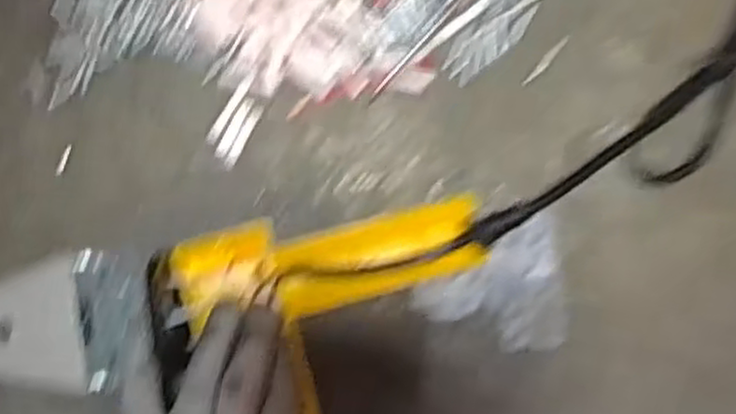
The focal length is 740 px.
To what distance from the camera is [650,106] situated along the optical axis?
15.39 inches

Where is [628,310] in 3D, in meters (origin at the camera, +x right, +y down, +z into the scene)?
(0.126, 0.052, 0.386)

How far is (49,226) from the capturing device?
36.8 cm

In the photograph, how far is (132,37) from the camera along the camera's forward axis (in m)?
0.374

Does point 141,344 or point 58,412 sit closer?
point 141,344

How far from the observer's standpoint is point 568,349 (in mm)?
384

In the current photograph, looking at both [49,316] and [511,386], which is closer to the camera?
[49,316]

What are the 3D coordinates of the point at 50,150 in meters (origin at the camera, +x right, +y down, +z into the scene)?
(-0.167, -0.030, 0.370)

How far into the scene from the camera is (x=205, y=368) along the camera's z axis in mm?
329

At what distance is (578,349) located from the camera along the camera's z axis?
0.384 meters

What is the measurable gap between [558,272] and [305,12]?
0.180 m

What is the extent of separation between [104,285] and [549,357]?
0.736ft

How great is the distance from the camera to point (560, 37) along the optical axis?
38.7cm

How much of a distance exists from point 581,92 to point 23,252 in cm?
29.4

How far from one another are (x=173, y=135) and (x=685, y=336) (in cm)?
27.4

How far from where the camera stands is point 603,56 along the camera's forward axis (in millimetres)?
391

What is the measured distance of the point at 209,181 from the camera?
37.7 cm

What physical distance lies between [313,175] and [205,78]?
7.4cm

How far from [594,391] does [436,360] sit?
0.262ft

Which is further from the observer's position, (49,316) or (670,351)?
(670,351)

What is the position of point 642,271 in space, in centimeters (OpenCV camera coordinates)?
(13.2, 3.3, 38.7)
